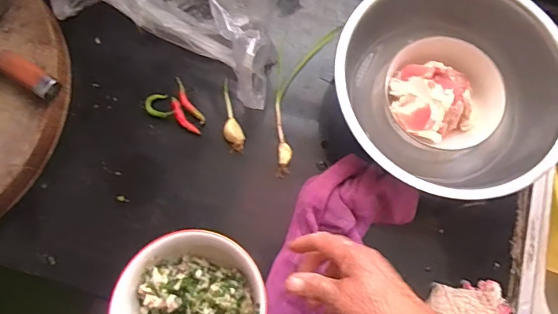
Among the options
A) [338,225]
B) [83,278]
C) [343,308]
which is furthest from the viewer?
[83,278]

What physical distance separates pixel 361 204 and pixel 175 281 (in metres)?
0.219

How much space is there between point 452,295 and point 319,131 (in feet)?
0.821

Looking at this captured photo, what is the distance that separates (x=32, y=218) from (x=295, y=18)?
0.426 metres

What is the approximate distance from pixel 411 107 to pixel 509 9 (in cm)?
16.1

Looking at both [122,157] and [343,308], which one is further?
[122,157]

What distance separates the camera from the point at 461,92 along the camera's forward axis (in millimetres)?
503

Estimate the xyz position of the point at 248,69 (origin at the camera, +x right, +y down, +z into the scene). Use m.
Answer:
(-0.032, -0.095, 0.466)

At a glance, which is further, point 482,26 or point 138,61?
point 138,61

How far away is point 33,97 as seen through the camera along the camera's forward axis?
1.710ft

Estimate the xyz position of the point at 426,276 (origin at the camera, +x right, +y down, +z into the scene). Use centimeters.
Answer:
(17.5, 14.0, 52.1)

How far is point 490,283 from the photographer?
19.76 inches

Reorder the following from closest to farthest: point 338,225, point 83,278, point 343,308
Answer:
point 343,308
point 338,225
point 83,278

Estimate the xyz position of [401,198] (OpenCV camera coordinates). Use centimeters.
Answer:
(14.4, 4.8, 51.4)

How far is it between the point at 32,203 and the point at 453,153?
52.6 cm

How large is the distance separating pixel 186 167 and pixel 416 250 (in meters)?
0.301

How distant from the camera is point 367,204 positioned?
1.652 feet

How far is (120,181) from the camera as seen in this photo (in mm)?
537

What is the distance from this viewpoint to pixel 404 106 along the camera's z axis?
0.509 m

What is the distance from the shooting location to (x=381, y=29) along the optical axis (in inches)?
20.44

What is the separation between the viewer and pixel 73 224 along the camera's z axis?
546mm

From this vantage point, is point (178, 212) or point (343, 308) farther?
point (178, 212)

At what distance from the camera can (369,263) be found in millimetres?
378
